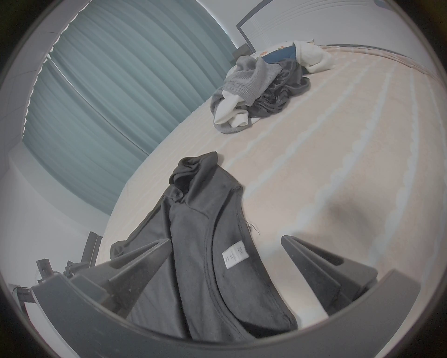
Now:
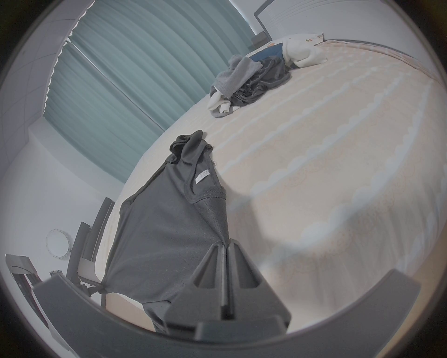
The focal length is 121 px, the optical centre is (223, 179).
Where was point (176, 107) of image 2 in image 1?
[160, 129]
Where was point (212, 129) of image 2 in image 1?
[229, 149]
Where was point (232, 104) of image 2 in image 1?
[250, 115]
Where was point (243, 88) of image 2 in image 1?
[267, 94]
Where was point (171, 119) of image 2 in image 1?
[155, 142]
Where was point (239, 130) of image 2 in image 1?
[288, 151]
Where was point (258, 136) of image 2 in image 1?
[333, 160]
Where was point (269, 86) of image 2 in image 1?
[294, 92]
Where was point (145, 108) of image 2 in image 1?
[127, 131]
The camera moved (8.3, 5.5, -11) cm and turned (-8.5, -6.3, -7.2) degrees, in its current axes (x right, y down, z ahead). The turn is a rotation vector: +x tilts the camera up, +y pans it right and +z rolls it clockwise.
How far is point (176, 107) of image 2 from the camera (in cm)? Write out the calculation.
In image 1: (160, 129)
Lens distortion: too large to triangulate
Estimated depth ≈ 138.7 cm
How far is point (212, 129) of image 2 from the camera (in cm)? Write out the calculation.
In image 1: (229, 149)
Lens distortion: small
Without the rotation = (229, 149) rotated by (8.5, 6.3, 7.2) degrees = (248, 130)
Shift in x = 248 - 212 = 36 px
Pixels from centre = 248 - 223 = 25 px
Depth = (focal length · move right - pixels from centre · move ahead) / shift = (121 · 8.3 - 25 · (-11)) / 36 = (1004.3 - (-275)) / 36 = 1279.3 / 36 = 35.5 cm
